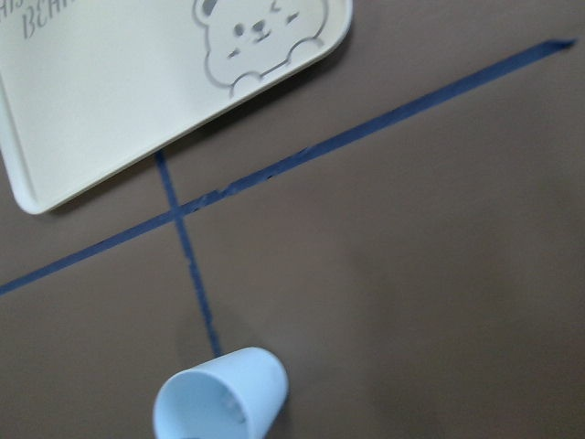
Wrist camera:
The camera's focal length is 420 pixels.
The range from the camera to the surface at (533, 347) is 0.280 m.
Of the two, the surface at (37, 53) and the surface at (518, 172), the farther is the surface at (37, 53).
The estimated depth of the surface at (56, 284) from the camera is 0.436 m.
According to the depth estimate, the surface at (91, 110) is 0.410 m from the camera.
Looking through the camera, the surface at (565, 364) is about 0.274 m away.
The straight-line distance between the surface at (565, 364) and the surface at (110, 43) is 0.454 m.
